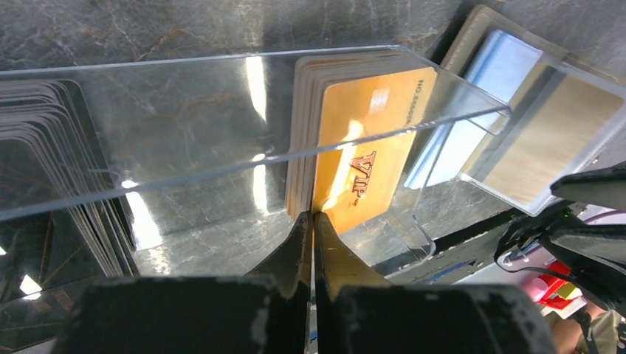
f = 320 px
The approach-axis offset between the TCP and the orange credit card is 20 millimeters.
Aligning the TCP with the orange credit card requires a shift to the right.
